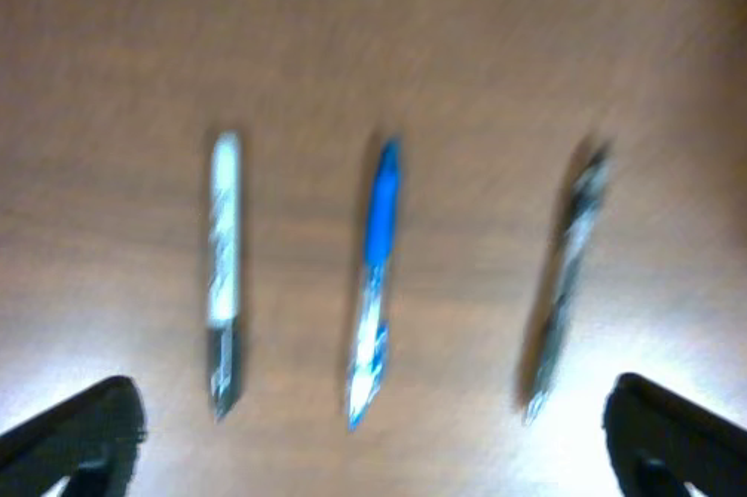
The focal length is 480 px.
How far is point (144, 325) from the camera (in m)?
0.235
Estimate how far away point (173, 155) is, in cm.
22.2
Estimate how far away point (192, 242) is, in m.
0.229
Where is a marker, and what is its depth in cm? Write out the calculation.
Pixel: (224, 261)
Endpoints: (224, 134), (224, 417)
Size in pixels = 417 - 134 = 283 px
True size ~ 14.1 cm
Distance = focal length * true size / size in pixels = 480 * 14.1 / 283 = 23.9 cm
